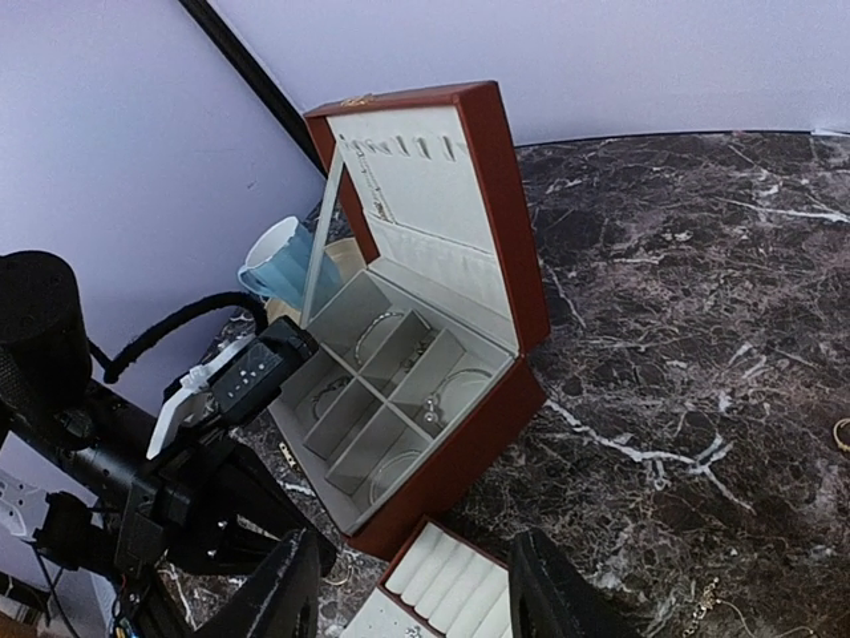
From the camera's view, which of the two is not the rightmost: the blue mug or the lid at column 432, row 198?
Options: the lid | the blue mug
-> the blue mug
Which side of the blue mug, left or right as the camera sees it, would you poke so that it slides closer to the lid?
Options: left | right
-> left
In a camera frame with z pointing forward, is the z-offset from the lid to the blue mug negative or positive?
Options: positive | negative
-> positive
